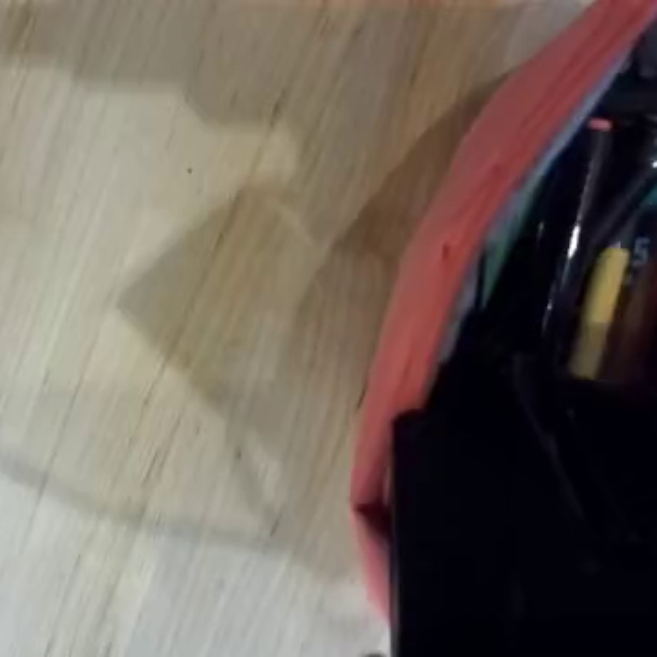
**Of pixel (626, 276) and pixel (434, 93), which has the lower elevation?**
It's pixel (434, 93).

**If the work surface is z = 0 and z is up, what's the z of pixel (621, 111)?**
Its height is 33 millimetres.

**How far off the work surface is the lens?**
It's 226 millimetres up.

